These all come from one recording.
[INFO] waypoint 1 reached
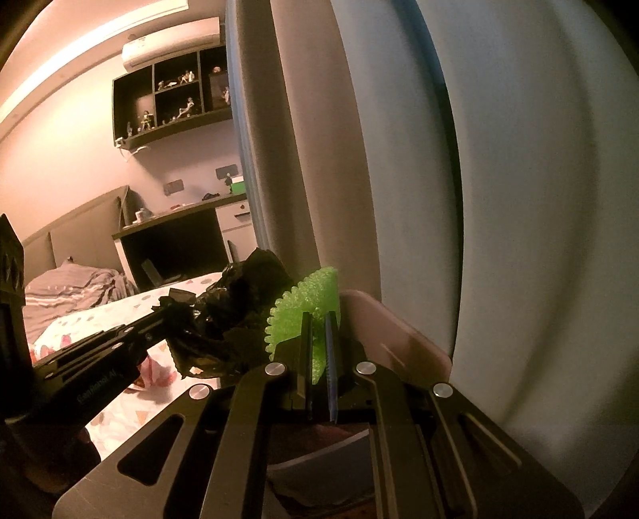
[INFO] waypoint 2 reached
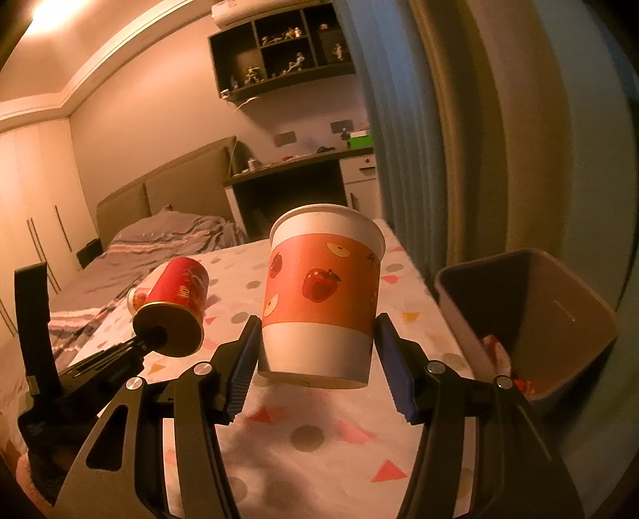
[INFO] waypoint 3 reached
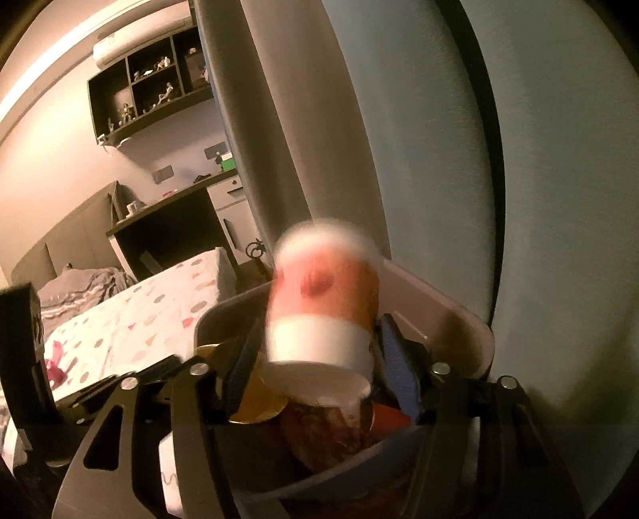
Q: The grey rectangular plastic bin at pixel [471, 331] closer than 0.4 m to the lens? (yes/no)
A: yes
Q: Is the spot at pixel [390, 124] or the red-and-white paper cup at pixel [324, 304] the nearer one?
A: the red-and-white paper cup at pixel [324, 304]
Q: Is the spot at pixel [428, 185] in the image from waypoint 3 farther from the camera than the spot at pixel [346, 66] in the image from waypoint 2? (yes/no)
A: no
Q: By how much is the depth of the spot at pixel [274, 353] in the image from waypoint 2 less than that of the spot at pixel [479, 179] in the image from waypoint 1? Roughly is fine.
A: 0.02 m
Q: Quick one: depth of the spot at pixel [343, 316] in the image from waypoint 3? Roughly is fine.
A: 0.10 m
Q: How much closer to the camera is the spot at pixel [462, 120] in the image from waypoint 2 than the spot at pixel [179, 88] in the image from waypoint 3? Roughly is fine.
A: 0.86 m
